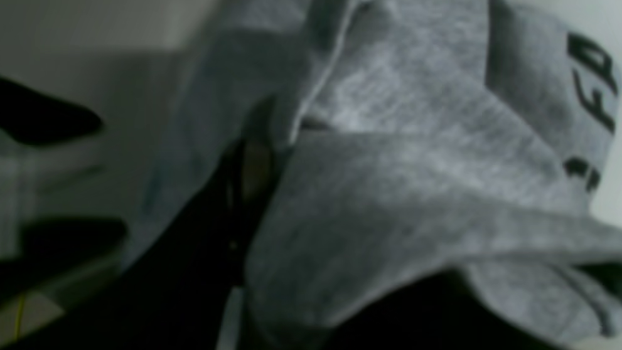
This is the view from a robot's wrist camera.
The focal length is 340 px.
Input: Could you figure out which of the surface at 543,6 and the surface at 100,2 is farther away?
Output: the surface at 100,2
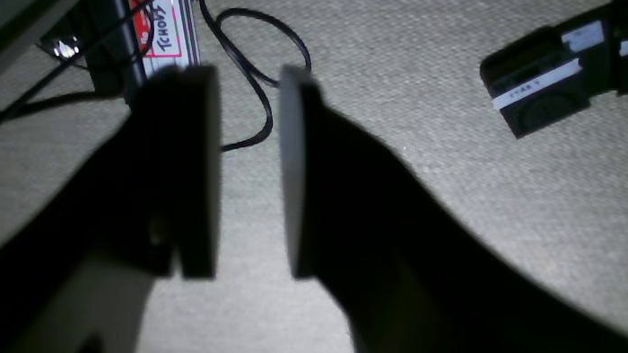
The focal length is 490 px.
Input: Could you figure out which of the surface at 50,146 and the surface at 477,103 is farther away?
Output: the surface at 50,146
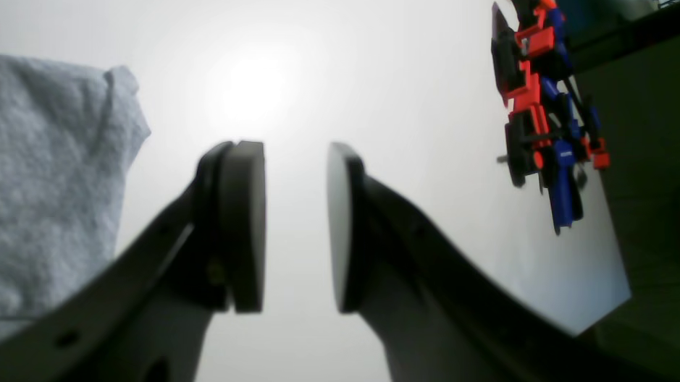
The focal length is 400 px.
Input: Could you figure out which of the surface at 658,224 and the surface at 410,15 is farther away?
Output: the surface at 658,224
